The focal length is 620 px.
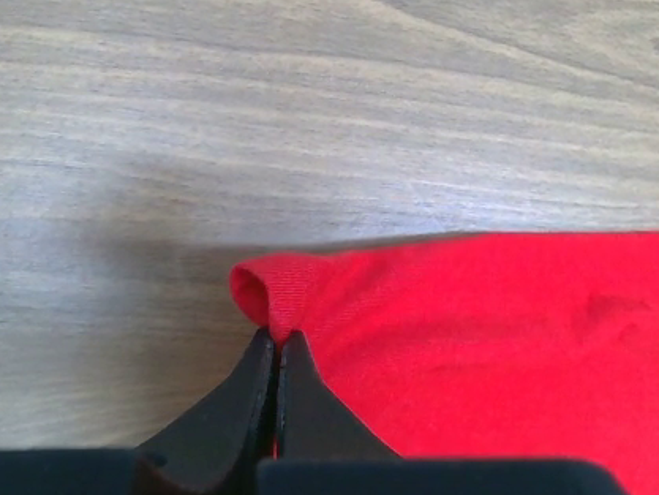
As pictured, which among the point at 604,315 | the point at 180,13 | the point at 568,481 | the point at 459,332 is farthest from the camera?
the point at 604,315

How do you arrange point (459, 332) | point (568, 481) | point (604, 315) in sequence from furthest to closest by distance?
point (604, 315), point (459, 332), point (568, 481)

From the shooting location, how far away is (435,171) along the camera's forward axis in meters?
0.23

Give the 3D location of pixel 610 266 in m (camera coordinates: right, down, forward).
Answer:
(0.113, 0.008, 0.253)

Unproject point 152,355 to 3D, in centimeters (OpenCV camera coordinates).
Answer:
(-5.9, 3.6, 20.4)

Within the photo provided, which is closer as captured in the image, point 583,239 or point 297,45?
point 297,45

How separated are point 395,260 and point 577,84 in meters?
0.11

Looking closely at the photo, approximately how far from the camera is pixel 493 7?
24.1 cm

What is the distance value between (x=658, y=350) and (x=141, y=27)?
237 mm

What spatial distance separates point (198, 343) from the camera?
20.9 cm

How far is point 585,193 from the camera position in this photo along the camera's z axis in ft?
0.83

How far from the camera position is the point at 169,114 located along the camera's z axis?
0.21 m

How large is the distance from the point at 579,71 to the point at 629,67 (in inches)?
0.98

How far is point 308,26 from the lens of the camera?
0.22 meters

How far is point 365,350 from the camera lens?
0.22 meters

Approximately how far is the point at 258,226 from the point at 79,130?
66mm

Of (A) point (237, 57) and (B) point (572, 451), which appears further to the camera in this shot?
(B) point (572, 451)

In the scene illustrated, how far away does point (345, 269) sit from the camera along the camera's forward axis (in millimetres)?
215

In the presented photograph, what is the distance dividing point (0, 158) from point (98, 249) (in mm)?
41

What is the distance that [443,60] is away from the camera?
235 mm

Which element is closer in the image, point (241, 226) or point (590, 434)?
point (241, 226)

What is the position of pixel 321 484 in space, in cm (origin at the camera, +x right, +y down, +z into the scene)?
(0.0, 1.3, 3.3)

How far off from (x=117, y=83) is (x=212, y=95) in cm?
3.1
